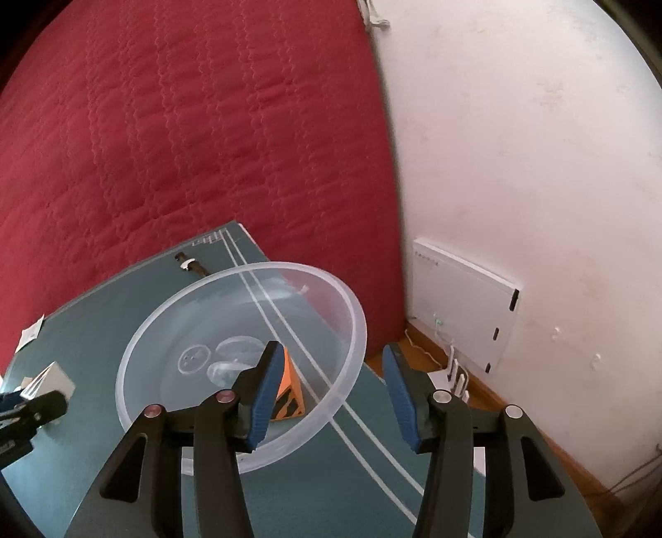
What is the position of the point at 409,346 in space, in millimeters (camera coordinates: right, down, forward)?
(328, 276, 1044)

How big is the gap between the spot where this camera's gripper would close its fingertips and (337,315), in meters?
0.09

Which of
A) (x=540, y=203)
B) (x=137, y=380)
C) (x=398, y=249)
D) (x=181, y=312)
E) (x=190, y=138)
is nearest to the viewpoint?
(x=137, y=380)

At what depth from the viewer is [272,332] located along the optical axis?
0.23 m

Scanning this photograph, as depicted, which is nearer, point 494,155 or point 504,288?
point 494,155

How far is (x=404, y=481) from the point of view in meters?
0.11

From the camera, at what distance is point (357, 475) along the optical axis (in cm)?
11.8

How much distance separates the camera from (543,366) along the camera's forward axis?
0.49 metres

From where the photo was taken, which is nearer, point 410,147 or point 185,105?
point 185,105

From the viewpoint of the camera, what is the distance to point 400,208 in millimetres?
822

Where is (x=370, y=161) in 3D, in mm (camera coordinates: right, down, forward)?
(109, -353, 688)

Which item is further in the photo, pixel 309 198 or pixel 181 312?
pixel 309 198

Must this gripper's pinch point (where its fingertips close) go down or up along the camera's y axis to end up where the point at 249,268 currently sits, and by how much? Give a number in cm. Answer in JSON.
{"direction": "up", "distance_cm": 5.1}

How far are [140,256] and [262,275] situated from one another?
441mm

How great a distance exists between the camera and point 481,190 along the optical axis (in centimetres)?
52.5

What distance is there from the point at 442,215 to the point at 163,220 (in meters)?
0.74

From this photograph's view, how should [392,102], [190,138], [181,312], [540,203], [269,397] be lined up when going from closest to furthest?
1. [269,397]
2. [181,312]
3. [540,203]
4. [190,138]
5. [392,102]

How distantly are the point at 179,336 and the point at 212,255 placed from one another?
21.9 centimetres

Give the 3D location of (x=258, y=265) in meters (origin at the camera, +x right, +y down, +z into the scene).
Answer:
(-0.084, -0.018, 0.280)

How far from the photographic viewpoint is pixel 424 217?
744 millimetres

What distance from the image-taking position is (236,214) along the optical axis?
57.3 centimetres

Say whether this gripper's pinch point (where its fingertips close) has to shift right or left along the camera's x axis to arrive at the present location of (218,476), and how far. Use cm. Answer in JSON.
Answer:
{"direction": "left", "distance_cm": 2.8}

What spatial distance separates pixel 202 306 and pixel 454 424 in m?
0.27

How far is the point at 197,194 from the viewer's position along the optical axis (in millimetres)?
510

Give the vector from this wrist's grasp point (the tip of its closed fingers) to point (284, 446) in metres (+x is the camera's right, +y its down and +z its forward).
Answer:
(-0.026, 0.048, -0.020)

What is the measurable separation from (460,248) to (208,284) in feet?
2.13

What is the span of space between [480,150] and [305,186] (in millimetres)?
453
